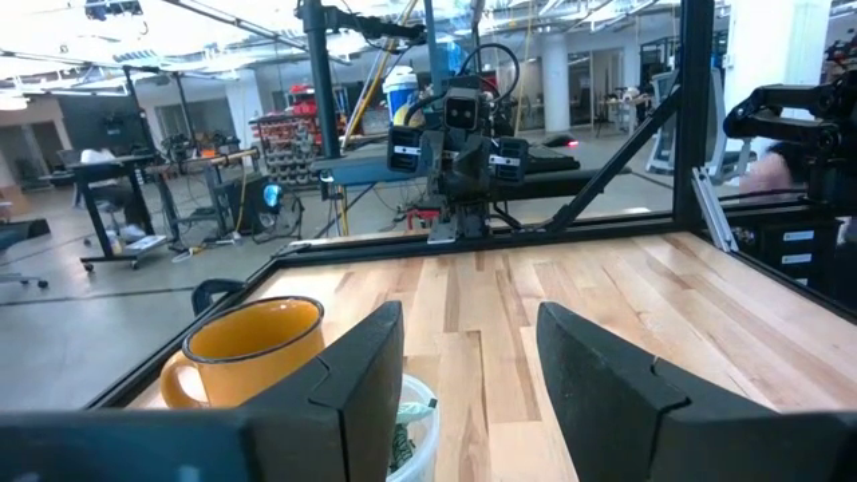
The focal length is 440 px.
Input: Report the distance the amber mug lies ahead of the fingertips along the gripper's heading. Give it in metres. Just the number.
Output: 0.198
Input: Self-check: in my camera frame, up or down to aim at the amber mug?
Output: down
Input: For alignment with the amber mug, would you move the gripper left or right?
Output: left
